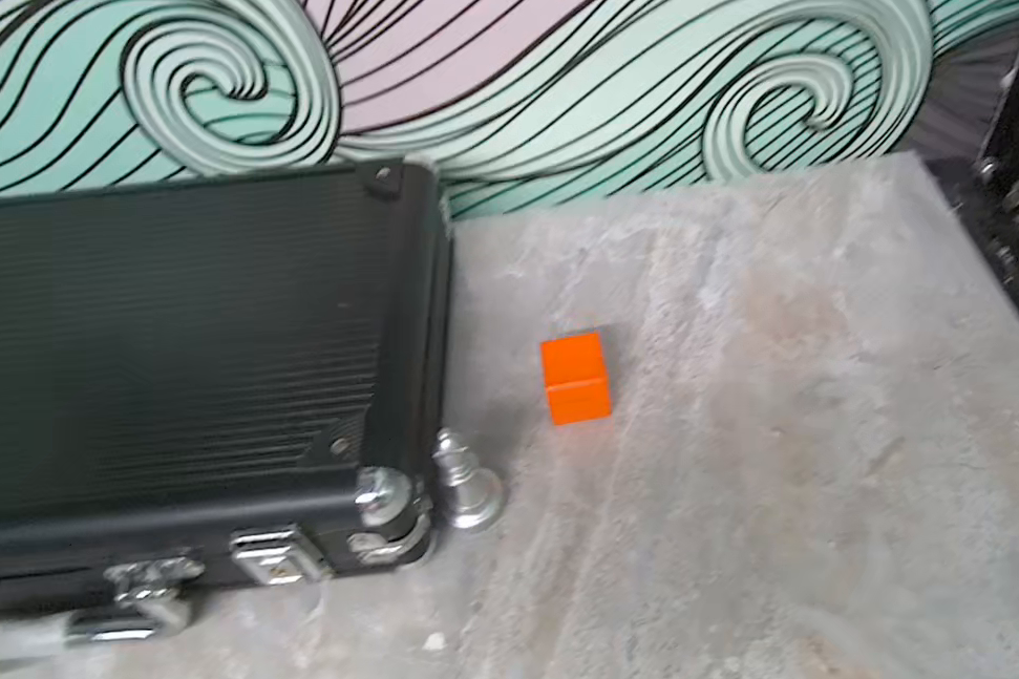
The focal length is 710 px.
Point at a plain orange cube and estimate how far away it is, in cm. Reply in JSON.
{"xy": [577, 378], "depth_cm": 33.9}
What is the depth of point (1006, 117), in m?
0.450
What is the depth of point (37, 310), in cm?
32.7
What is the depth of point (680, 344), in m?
0.390
